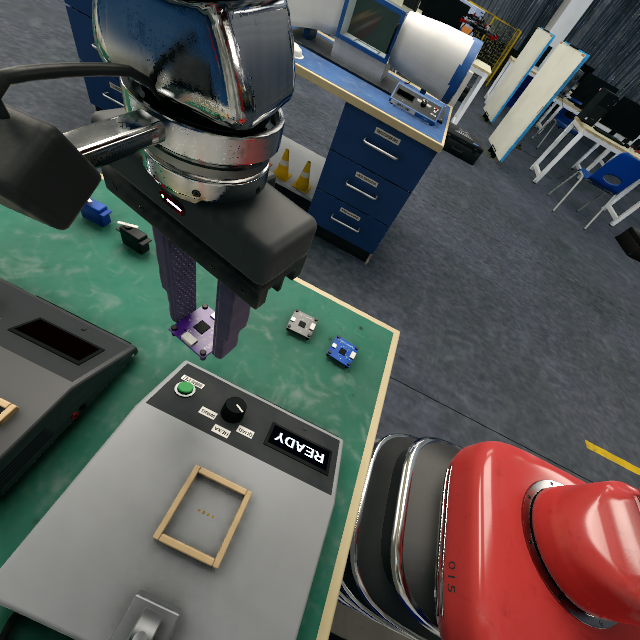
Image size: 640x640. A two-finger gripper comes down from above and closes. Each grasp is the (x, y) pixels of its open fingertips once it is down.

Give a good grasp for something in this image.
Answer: [[111, 229], [156, 255]]

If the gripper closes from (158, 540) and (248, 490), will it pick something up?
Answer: No

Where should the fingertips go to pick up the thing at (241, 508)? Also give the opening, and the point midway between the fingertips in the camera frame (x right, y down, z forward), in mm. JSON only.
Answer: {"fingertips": [[163, 500], [248, 525]], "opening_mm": 86, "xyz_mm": [-112, 191, 292]}

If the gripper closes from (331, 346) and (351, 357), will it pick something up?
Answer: No

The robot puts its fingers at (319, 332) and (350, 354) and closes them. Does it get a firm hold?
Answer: No

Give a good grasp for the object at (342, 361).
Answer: [[325, 341], [358, 361]]

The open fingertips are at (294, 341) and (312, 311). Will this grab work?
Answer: Yes

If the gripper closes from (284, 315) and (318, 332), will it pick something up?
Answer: Yes

